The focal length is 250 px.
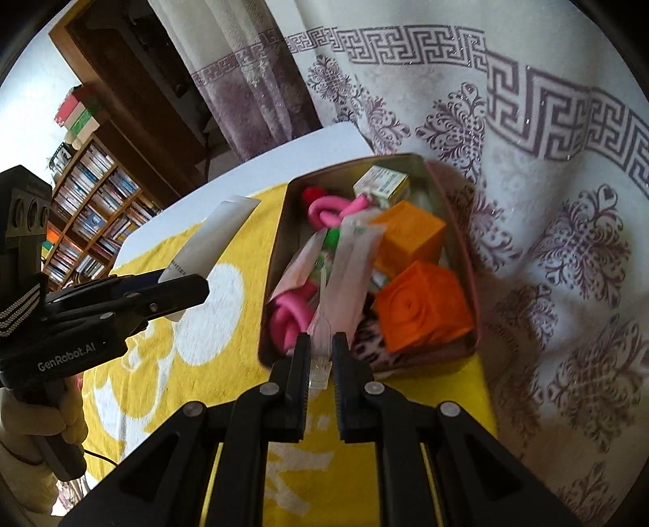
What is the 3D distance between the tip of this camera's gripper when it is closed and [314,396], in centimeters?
11.4

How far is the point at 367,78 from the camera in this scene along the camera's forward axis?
222 millimetres

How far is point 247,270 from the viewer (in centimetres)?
33.3

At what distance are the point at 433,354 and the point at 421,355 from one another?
0.010m

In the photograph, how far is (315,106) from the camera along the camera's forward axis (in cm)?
52.7

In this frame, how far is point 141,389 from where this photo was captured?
0.293m

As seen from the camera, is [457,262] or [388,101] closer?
[457,262]

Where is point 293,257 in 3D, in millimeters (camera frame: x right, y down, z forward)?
(-30, -24, 277)

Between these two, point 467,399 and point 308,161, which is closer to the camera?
point 467,399

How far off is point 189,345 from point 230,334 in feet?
0.249

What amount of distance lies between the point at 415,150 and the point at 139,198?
156.2cm

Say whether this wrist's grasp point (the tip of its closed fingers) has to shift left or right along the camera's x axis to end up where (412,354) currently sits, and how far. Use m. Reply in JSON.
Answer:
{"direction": "right", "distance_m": 0.070}

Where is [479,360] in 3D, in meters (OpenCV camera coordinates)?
(0.140, 0.073, 0.179)

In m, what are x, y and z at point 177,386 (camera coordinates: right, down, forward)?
(-0.194, 0.146, 0.274)

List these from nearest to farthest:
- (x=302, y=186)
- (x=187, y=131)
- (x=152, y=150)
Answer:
(x=302, y=186), (x=152, y=150), (x=187, y=131)

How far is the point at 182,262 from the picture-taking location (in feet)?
0.462

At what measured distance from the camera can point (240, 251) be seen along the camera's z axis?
359 mm

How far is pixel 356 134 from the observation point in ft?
1.398

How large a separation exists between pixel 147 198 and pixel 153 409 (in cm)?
141.3

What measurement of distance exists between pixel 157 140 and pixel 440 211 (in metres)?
1.671

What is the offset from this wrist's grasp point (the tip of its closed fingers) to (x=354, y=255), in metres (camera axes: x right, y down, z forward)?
(0.026, -0.055, 0.070)

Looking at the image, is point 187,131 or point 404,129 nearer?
point 404,129

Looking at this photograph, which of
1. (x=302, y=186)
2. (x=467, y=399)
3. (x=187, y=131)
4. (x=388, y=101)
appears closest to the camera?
(x=467, y=399)

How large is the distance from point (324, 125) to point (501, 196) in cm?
58.8

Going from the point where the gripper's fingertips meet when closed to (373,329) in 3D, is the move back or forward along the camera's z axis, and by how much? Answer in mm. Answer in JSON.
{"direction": "forward", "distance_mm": 63}

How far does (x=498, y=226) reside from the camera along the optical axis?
138 mm

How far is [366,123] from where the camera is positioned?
379 millimetres
